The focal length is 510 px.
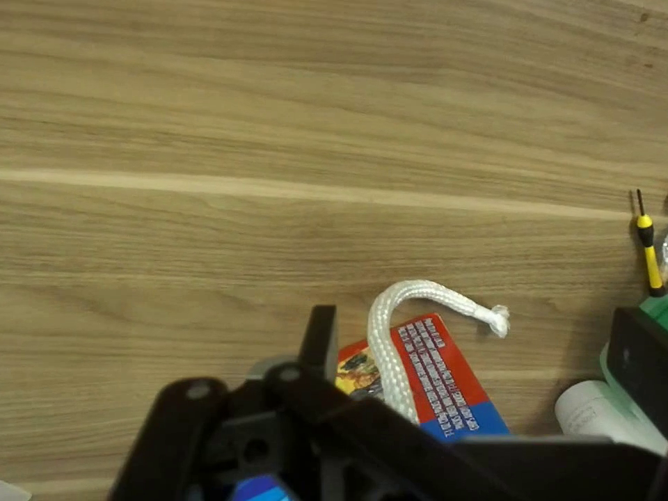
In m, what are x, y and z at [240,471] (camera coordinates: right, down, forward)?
(-0.020, 0.049, 0.115)

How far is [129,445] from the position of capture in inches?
17.22

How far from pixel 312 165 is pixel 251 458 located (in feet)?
0.85

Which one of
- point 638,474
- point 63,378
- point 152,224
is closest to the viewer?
point 638,474

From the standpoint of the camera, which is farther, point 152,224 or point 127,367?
point 127,367

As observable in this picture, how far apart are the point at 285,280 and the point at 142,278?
100mm

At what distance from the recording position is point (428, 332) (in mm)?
398

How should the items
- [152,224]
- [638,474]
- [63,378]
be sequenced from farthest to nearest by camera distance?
[63,378], [152,224], [638,474]

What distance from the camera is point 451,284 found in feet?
1.34

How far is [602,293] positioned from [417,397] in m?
0.21

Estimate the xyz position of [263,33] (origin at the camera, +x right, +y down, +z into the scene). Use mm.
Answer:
(-42, -131, 313)

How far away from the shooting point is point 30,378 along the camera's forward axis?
39.8cm

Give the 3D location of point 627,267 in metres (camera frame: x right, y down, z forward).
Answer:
(0.253, 0.015, 0.421)

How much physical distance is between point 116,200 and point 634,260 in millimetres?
408

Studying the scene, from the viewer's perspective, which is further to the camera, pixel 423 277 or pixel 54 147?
pixel 423 277

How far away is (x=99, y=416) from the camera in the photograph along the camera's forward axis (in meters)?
0.42

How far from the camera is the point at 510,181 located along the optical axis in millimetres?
374

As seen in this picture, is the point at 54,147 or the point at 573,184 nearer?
the point at 54,147

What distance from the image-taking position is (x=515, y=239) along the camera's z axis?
1.301 ft

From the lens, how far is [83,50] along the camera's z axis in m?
0.31

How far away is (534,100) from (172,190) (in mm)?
256

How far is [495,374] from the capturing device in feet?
1.50

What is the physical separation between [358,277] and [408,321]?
0.202 feet
